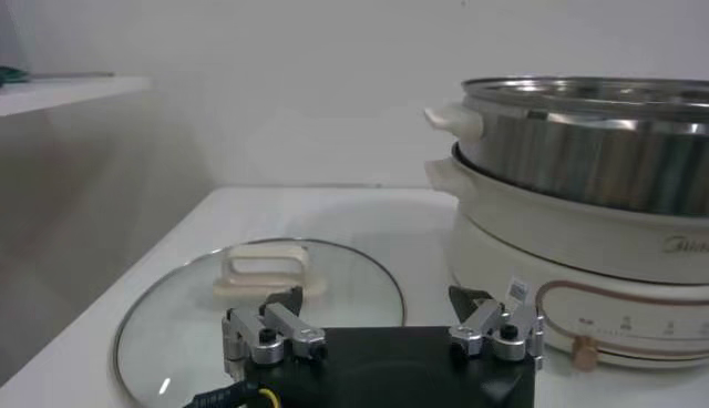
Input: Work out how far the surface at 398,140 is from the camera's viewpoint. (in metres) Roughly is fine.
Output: Its depth is about 0.69 metres.
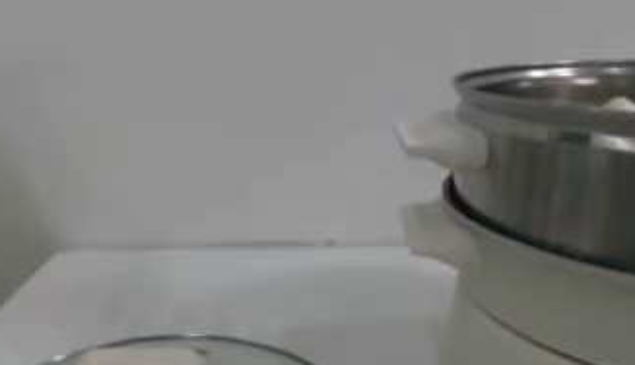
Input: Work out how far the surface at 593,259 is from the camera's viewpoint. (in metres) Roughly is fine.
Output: Its depth is about 0.31 metres.
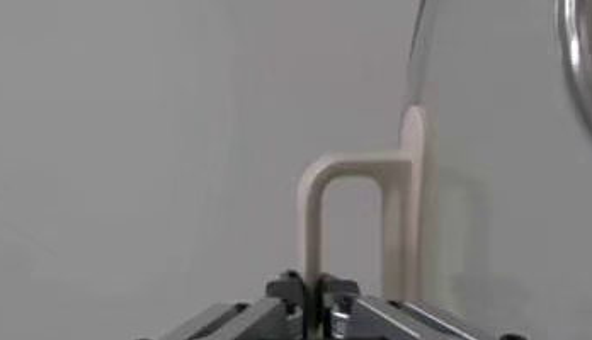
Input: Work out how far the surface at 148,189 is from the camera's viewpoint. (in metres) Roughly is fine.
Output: Its depth is about 0.55 metres.
